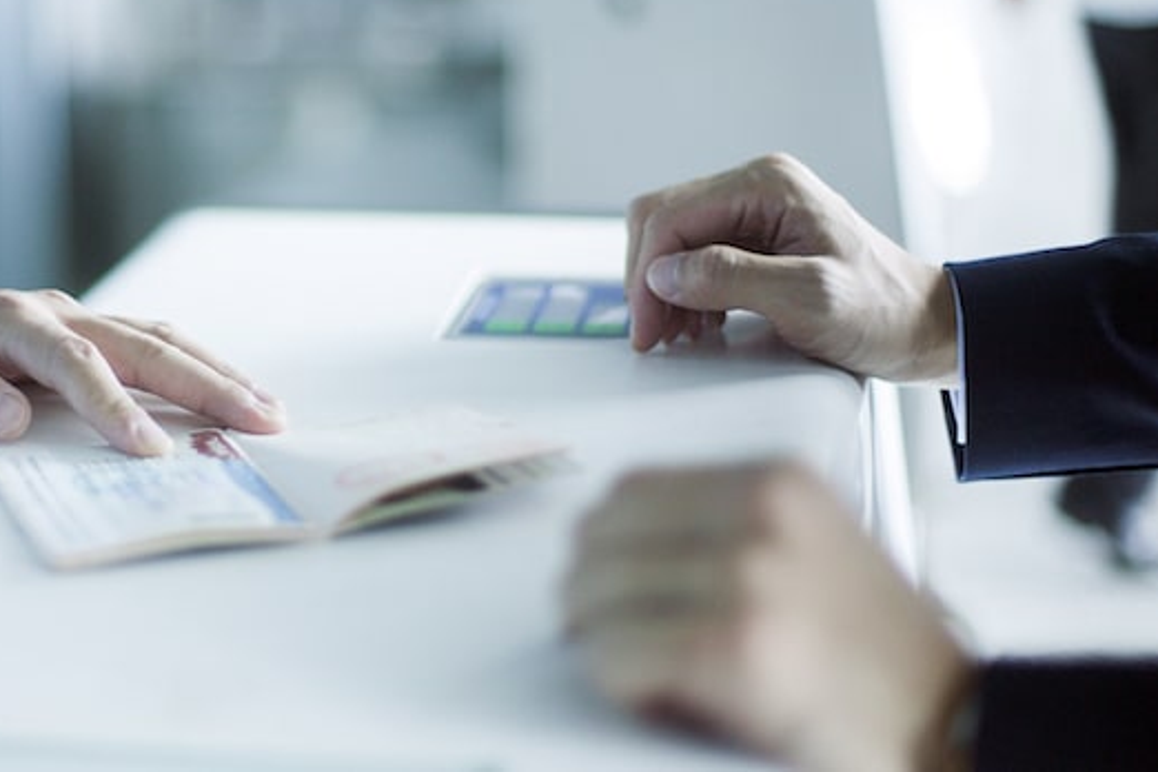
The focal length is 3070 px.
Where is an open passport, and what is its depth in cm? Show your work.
Position in the image: (260, 484)
Opposite edges: (12, 511), (562, 449)
Size in the image = √((562 − 12)² + (511 − 449)²) = 553 px
Real size ≈ 16.5 cm
Distance from the camera = focal length × real size / size in the image = 3070 × 16.5 / 553 = 91.6 cm
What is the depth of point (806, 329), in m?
1.026
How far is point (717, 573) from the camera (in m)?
0.752
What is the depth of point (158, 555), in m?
0.876
